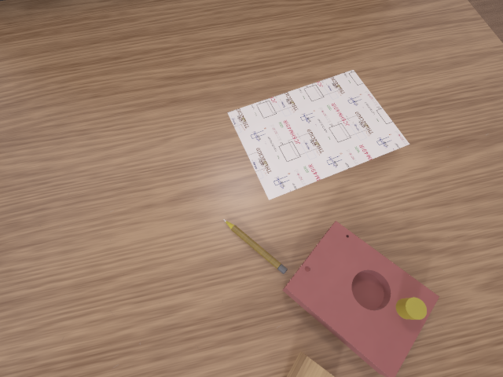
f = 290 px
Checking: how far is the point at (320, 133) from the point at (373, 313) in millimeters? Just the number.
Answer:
332
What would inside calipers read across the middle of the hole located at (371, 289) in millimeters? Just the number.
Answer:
54
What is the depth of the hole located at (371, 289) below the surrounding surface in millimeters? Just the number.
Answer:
24
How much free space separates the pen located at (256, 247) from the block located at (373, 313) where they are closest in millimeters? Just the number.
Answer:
12
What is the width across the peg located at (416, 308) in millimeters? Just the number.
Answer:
26
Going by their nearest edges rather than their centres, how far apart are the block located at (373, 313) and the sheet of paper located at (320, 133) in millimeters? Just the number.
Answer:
87
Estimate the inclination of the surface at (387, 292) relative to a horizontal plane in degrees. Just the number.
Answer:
87
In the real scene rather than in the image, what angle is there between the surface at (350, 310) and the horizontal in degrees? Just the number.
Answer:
0
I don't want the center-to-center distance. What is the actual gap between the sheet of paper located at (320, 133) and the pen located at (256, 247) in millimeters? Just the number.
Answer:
74
